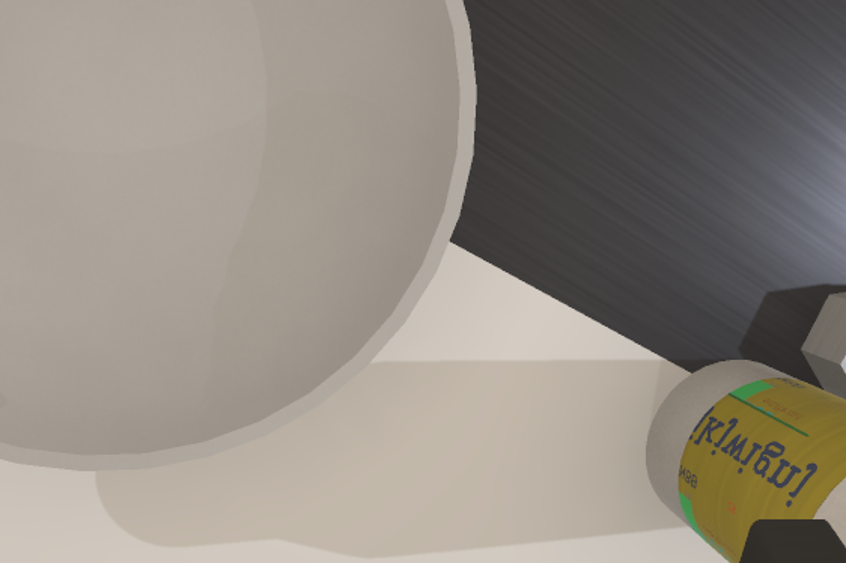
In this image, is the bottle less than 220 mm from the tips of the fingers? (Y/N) Y.
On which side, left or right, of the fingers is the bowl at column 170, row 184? Left.
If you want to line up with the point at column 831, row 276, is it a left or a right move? Right.
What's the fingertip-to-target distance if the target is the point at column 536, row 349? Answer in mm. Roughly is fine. 101 mm.
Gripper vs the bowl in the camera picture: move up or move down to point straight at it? Up.
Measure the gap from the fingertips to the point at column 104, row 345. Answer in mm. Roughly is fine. 79 mm.
